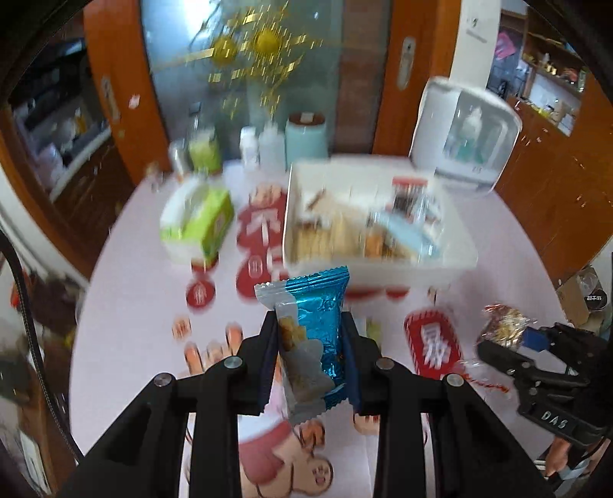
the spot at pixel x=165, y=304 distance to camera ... 35.6cm
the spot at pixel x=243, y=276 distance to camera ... 39.3cm
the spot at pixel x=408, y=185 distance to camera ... 44.2cm
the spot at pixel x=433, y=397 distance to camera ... 6.0cm
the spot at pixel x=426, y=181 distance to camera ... 45.3cm
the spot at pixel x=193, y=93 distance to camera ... 44.7cm
